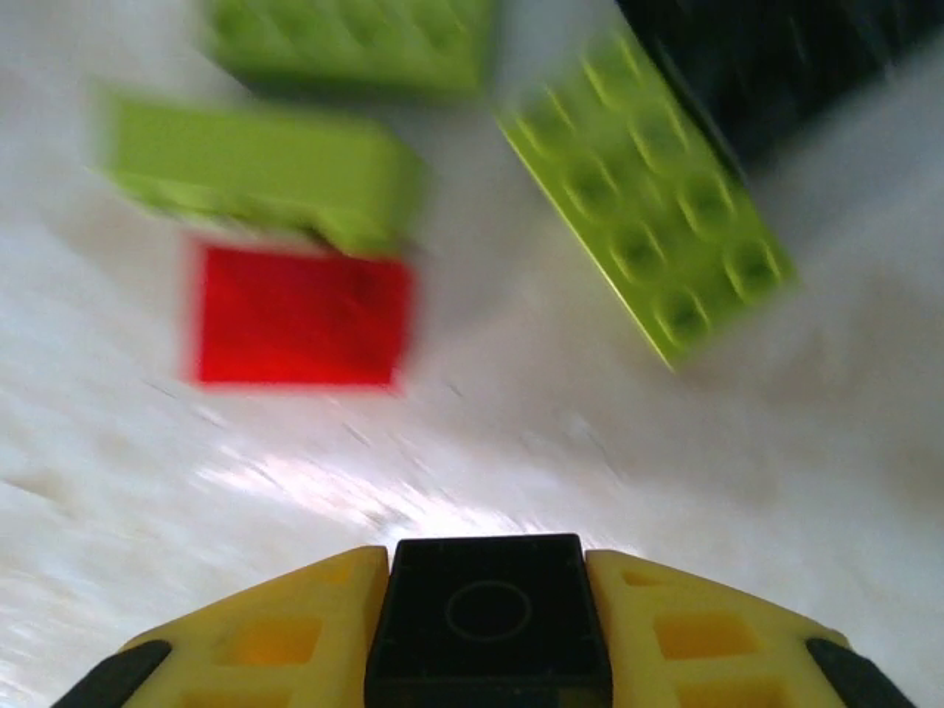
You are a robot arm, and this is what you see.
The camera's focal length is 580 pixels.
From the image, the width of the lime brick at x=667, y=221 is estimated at 0.030 meters.
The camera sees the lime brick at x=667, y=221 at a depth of 0.115 meters.
